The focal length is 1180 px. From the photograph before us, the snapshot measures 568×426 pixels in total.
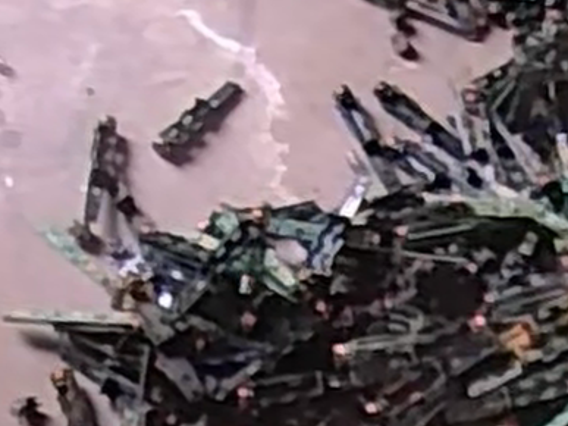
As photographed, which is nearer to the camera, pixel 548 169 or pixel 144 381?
pixel 144 381

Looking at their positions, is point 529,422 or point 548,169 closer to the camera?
point 529,422

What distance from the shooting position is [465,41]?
1063 millimetres

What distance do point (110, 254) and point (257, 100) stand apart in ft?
0.66

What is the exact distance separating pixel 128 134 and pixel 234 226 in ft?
0.47

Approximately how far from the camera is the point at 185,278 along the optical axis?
2.884ft

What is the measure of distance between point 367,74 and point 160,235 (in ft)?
0.83

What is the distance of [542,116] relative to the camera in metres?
0.98

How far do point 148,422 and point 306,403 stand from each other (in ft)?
0.37

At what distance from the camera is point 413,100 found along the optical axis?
1.01m

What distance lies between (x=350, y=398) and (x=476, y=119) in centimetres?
27.5

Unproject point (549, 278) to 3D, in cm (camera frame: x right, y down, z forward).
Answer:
(19.7, 4.8, 90.3)

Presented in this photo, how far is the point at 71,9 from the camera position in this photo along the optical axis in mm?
1044

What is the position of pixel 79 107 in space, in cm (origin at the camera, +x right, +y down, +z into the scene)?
(-17.3, -8.9, 98.6)

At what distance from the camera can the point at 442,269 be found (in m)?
0.91

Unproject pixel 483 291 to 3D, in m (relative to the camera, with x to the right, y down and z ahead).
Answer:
(0.151, 0.059, 0.917)

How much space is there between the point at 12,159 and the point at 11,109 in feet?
0.16

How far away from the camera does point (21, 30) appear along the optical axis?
102.8 centimetres

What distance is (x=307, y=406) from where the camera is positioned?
2.781 ft

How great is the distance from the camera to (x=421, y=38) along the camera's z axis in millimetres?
1068
